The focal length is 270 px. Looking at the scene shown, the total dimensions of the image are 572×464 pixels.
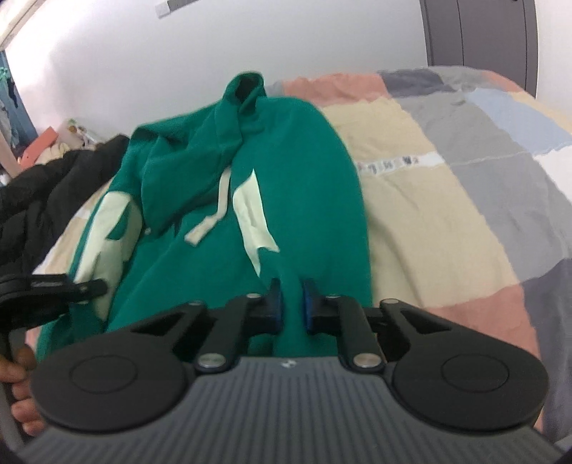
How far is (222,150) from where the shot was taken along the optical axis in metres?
0.334

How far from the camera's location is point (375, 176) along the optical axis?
29.5cm

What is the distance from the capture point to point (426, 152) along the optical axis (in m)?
0.306

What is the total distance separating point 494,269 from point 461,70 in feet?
1.938

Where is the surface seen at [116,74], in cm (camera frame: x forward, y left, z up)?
(122.0, 111.3, 97.8)

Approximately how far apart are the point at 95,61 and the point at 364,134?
72.24 inches

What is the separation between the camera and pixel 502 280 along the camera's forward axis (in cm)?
15.7

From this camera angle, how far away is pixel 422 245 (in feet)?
0.686

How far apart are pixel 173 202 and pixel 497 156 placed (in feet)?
1.417

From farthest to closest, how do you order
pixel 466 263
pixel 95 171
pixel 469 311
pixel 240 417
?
pixel 95 171 → pixel 466 263 → pixel 469 311 → pixel 240 417

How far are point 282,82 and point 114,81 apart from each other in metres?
1.468

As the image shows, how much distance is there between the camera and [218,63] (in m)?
1.299

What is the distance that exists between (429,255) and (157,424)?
8.59 inches

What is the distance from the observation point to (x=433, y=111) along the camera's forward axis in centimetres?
38.3

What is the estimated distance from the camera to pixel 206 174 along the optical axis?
0.320 m

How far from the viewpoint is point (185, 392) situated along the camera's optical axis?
0.147 feet

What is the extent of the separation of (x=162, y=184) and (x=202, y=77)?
139.2cm

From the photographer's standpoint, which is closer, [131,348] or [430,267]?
[131,348]

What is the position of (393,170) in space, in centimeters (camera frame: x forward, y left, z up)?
(29.7, -12.5, 6.7)

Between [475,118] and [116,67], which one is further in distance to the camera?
[116,67]

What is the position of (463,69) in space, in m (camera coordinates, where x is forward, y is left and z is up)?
(0.476, -0.448, 0.401)

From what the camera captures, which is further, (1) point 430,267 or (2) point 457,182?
(2) point 457,182

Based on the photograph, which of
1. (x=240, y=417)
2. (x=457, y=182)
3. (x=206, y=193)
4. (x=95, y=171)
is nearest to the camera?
(x=240, y=417)
